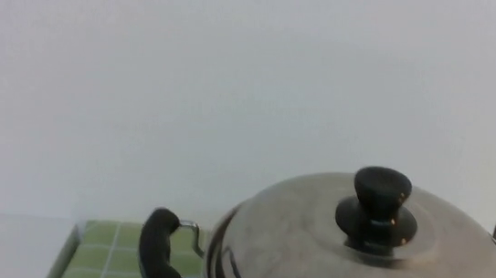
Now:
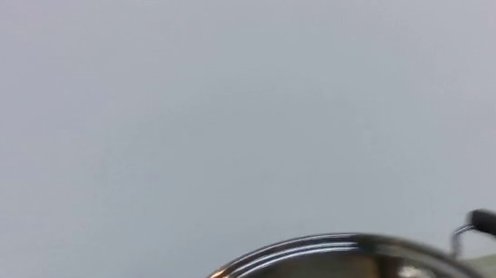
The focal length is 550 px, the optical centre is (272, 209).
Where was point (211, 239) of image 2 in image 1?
[260, 166]
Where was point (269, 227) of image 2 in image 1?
[316, 171]
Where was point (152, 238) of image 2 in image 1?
[206, 148]
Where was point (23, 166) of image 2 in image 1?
[111, 43]
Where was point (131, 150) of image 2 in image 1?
[214, 59]
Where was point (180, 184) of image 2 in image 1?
[248, 105]
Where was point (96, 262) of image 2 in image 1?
[149, 155]
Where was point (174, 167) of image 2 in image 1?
[249, 87]
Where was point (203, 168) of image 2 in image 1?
[274, 96]
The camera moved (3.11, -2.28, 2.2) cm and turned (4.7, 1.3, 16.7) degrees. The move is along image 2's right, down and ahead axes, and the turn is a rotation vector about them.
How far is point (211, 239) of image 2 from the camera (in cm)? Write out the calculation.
In image 1: (260, 166)
Lens distortion: small
Corrected for the turn = (260, 166) rotated by (-4.7, -1.3, -16.7) degrees = (242, 218)
Shift in x = 242 - 211 = 31 px
Pixels from centre = 242 - 272 = -30 px
Depth = (focal length * move right - pixels from centre * move ahead) / shift = (550 * 3.11 - (-30) * 2.2) / 31 = (1710.5 - (-66)) / 31 = 1776.5 / 31 = 57.3 cm
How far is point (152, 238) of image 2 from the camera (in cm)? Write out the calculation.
In image 1: (206, 148)
Lens distortion: small
Corrected for the turn = (206, 148) rotated by (-4.7, -1.3, -16.7) degrees = (186, 216)
Shift in x = 186 - 152 = 34 px
Pixels from centre = 186 - 272 = -86 px
Depth = (focal length * move right - pixels from centre * move ahead) / shift = (550 * 3.11 - (-86) * 2.2) / 34 = (1710.5 - (-189.2)) / 34 = 1899.7 / 34 = 55.9 cm
